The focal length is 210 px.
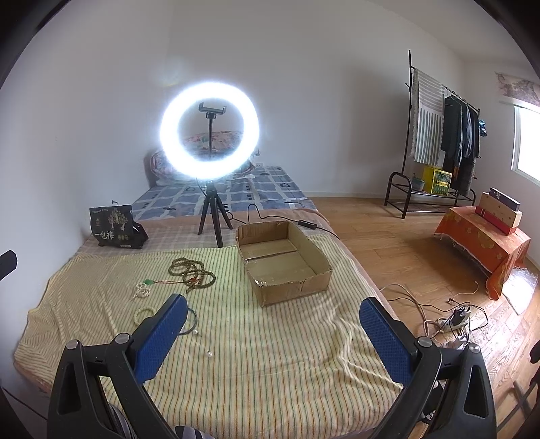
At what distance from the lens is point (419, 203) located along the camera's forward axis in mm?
2014

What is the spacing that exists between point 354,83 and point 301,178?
1137 millimetres

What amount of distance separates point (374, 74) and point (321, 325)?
2269mm

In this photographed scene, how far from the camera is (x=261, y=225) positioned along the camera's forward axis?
0.613 m

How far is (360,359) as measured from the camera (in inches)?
11.50

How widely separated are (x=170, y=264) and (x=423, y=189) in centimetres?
228.5

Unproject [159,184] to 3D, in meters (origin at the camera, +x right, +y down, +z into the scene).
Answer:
(-0.780, -0.349, 1.276)

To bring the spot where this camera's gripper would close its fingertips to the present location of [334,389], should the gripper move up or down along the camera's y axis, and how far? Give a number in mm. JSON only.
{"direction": "down", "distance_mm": 207}

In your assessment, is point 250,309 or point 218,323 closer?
point 218,323

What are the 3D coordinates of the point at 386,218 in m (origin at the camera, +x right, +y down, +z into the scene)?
(1.017, -0.143, 1.639)

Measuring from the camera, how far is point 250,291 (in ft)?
1.483

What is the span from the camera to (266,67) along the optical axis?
1356mm

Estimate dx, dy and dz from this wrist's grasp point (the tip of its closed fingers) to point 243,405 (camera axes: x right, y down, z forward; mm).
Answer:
(-44, 220, 104)

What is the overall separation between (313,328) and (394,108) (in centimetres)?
232.6

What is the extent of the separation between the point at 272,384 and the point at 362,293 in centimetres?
28.8

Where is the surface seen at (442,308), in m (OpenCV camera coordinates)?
(0.863, 0.369, 0.732)

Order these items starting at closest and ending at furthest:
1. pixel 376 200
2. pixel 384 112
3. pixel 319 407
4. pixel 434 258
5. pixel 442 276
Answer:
pixel 319 407
pixel 442 276
pixel 434 258
pixel 384 112
pixel 376 200

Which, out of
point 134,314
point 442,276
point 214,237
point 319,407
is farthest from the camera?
point 442,276

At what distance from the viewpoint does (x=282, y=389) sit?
0.259 meters

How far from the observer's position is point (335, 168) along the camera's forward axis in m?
1.929

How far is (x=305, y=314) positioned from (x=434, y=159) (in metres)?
2.187

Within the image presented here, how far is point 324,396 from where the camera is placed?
0.793 ft

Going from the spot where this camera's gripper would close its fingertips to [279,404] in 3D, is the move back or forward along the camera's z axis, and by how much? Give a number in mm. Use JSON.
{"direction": "forward", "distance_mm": 108}

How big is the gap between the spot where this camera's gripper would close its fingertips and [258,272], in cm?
37.9

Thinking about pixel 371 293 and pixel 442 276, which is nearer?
pixel 371 293

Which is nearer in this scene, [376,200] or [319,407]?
[319,407]

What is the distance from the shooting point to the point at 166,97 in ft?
4.398
